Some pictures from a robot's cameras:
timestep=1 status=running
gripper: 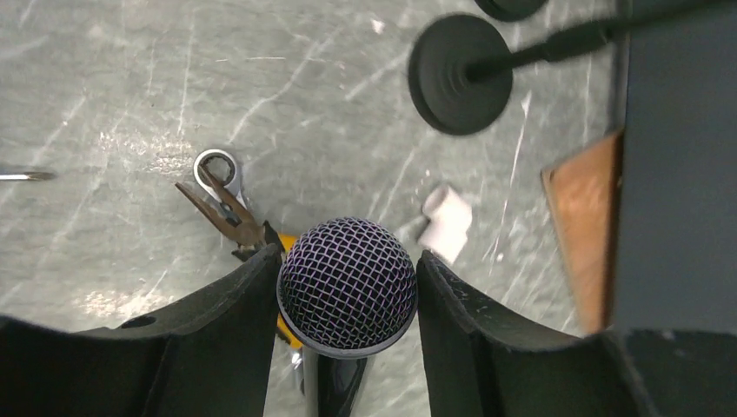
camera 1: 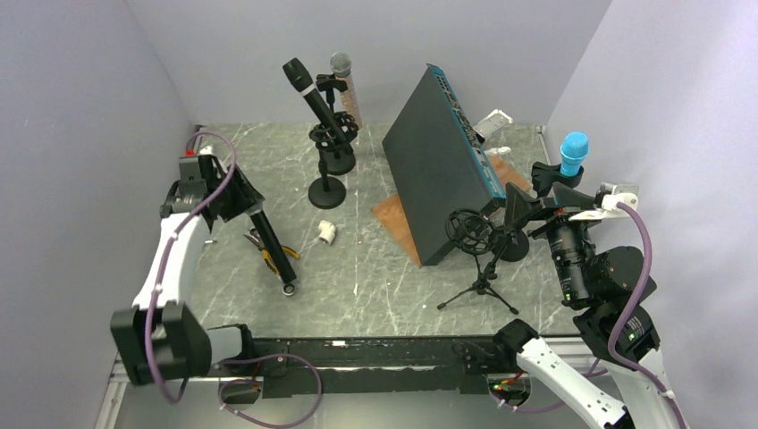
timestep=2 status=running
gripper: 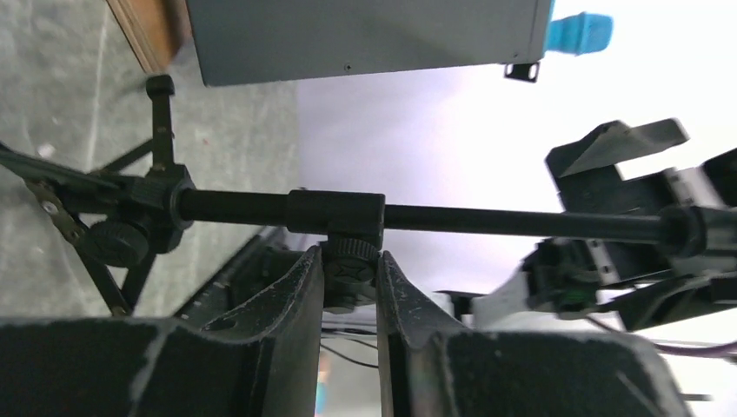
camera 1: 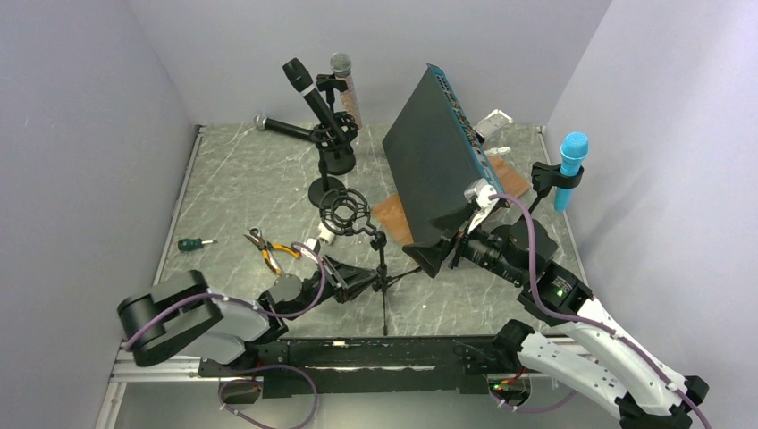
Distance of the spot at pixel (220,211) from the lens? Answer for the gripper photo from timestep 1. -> 27.7 centimeters
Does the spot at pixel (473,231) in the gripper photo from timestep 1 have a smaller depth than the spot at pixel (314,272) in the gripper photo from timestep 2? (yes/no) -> no
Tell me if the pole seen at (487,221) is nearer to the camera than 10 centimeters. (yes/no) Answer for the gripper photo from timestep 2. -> no
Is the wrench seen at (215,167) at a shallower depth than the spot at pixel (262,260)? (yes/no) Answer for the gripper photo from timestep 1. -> no
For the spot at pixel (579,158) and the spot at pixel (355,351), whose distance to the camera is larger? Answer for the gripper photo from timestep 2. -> the spot at pixel (355,351)
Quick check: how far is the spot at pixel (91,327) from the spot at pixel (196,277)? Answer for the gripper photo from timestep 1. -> 7.7 centimeters
